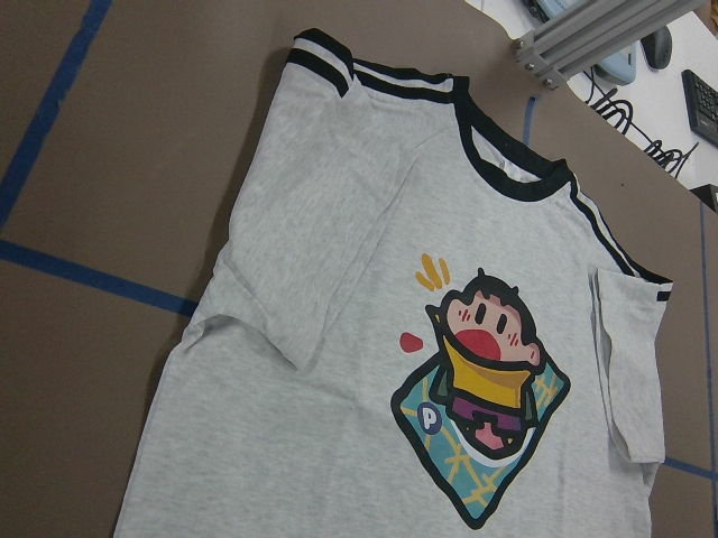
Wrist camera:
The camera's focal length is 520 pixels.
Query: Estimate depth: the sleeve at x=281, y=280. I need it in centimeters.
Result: 35.2 cm
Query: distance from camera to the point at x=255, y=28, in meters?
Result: 0.394 m
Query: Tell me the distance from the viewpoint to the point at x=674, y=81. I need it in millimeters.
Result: 1102 mm
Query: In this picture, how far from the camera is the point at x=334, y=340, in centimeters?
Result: 37.4 cm
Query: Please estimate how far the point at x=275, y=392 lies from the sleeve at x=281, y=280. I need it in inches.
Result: 2.9 in
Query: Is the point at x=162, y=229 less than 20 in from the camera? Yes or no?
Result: yes
